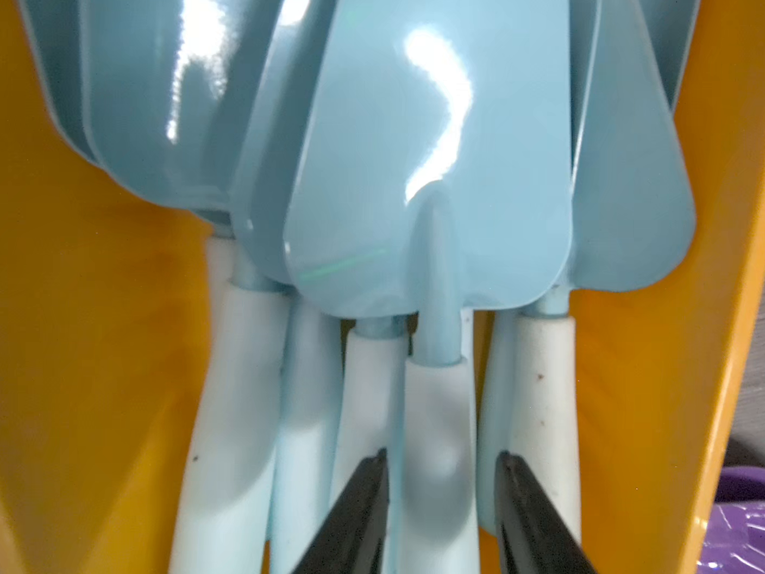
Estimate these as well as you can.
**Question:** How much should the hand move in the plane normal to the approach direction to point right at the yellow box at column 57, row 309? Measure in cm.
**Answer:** Left by 8.6 cm / up by 4.4 cm

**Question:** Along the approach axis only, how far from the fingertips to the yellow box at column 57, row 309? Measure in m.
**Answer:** 0.009 m

